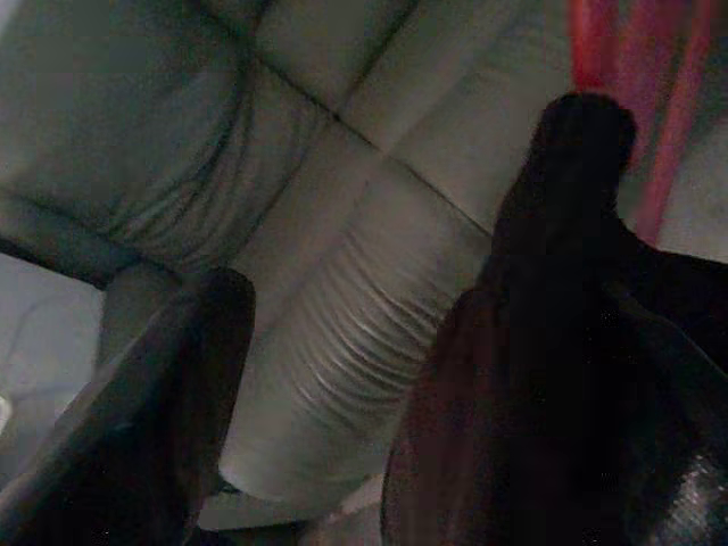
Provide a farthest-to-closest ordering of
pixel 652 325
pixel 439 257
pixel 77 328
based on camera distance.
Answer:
1. pixel 77 328
2. pixel 439 257
3. pixel 652 325

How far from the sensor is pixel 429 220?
1.966 ft

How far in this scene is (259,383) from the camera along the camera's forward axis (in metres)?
0.70

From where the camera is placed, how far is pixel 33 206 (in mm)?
922

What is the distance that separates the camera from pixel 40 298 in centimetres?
87.8

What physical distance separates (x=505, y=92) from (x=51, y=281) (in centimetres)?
92.8

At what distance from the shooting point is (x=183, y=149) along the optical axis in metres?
0.89

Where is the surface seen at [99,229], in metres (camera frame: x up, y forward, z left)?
(0.096, 0.953, 0.565)

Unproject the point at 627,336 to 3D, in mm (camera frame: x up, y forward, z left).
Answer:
(-10, 76, -43)

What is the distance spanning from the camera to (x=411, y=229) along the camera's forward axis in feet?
2.00

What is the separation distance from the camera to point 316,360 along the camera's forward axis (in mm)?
651

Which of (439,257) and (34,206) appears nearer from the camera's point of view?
(439,257)

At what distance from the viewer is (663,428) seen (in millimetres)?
65

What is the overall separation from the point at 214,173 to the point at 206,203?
6.1cm

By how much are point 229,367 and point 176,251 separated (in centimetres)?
95.3

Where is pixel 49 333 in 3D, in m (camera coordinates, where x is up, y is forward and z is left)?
(-0.107, 0.830, 0.584)

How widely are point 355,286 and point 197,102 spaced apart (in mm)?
522

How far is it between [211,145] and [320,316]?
1.499 ft

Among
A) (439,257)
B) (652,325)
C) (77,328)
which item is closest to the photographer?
(652,325)

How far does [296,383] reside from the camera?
0.66 metres

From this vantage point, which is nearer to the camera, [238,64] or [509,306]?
[509,306]

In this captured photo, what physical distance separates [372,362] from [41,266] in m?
0.77
